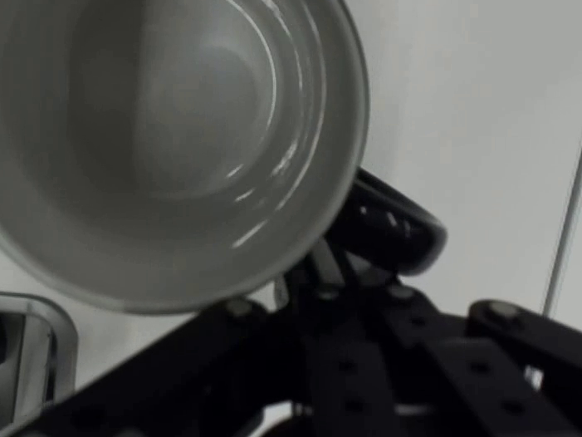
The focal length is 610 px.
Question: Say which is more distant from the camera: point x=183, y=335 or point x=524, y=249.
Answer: point x=524, y=249

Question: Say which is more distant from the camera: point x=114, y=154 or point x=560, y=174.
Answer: point x=560, y=174

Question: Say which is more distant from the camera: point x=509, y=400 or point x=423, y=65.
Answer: point x=423, y=65

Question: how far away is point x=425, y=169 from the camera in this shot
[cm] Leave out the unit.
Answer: 22.5

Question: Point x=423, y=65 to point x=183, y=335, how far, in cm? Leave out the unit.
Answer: 14.2

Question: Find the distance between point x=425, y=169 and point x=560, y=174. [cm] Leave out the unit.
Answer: 4.9

